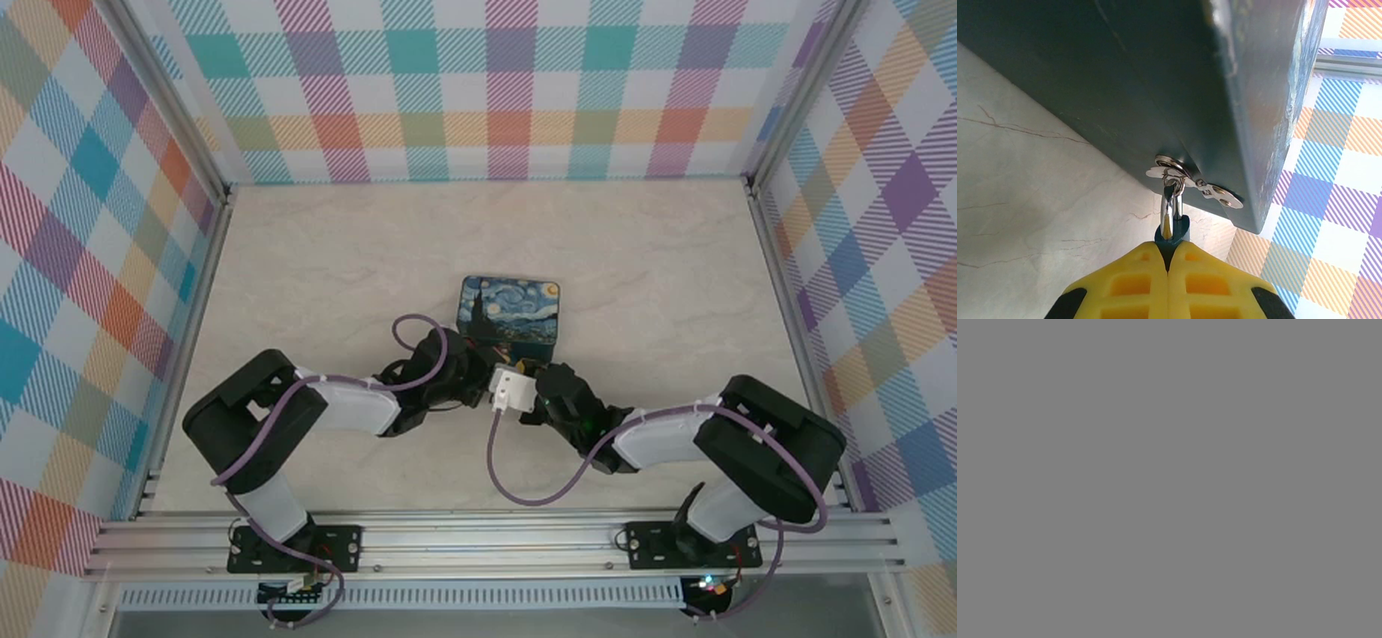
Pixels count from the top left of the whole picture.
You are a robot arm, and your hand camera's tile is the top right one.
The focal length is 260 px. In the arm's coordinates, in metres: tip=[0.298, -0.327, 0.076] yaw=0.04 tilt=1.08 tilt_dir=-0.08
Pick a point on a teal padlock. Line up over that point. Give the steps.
Teal padlock: at (1174, 232)
Where the gripper would land: (1058, 209)
Gap right in the image: about 0.004 m
Gap up in the image: about 0.009 m (as if seen from straight overhead; perspective puts the point's pixel below the landing spot)
Image right, in the arm's axes = (cos(yaw), sin(yaw)) = (cos(0.04), sin(0.04)) = (0.999, 0.040)
Image up, in the arm's axes = (-sin(yaw), cos(yaw)) = (-0.040, 0.999)
Move = gap right * image right + gap up * image up = 0.004 * (0.999, 0.040) + 0.009 * (-0.040, 0.999) = (0.004, 0.009) m
Goal = tip + move = (0.298, -0.327) + (0.004, 0.009) = (0.302, -0.318) m
Length of the move = sqrt(0.004^2 + 0.009^2) = 0.010 m
Lined up already (within 0.02 m)? 0.010 < 0.02, so yes
